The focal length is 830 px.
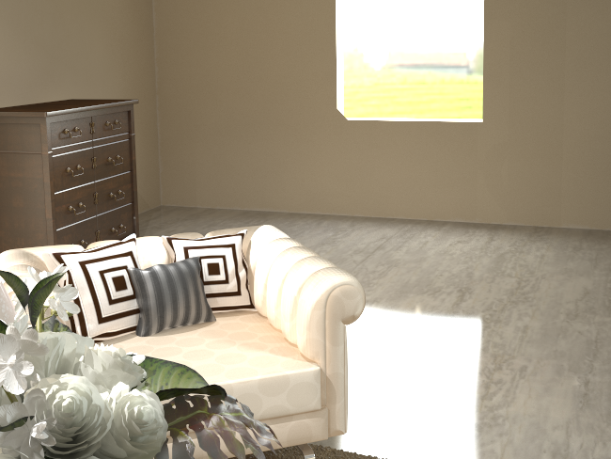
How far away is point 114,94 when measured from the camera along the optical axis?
506cm

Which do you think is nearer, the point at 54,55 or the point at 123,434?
the point at 123,434

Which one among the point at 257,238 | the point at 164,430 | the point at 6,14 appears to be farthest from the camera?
the point at 6,14

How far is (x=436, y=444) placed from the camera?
2349 mm

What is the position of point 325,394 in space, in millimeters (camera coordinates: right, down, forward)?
(47, 391, 2026)

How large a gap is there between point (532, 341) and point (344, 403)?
1285mm

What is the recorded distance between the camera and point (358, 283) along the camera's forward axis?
2.01 metres

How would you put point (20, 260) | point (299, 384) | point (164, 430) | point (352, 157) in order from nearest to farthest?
point (164, 430) < point (299, 384) < point (20, 260) < point (352, 157)

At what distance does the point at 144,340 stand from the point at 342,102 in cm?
340

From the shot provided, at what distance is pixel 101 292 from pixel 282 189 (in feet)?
11.0

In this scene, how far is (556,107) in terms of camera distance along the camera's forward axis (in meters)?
4.76

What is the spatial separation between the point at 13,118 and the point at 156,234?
1311mm

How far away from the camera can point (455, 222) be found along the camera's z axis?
507 cm

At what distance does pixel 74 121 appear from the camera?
155 inches

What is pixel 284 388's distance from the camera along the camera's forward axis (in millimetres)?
1961

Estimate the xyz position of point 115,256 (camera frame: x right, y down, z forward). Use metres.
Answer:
(-0.50, 0.07, 2.17)

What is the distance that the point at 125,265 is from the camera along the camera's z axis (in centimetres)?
218

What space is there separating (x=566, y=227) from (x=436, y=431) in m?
2.78

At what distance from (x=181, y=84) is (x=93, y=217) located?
5.34 ft

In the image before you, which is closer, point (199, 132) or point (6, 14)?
point (6, 14)

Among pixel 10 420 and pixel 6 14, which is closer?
pixel 10 420

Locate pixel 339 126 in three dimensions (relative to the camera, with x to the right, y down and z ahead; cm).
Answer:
(21, -65, 520)

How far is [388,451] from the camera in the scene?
2315 millimetres
